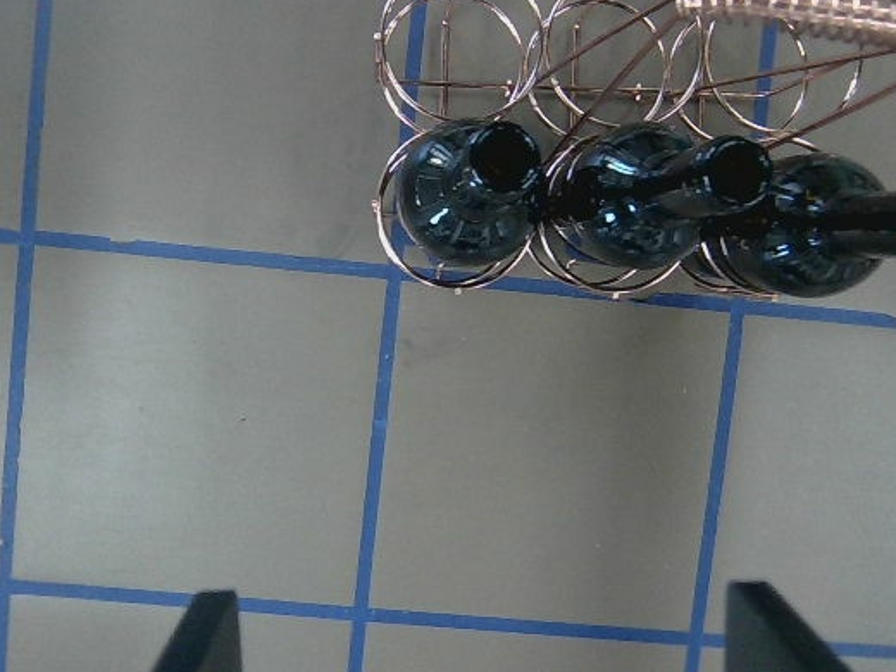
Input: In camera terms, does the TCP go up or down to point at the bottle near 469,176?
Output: Up
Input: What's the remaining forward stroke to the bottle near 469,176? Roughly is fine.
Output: Around 5 inches
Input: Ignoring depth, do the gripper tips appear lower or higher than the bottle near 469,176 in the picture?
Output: Lower
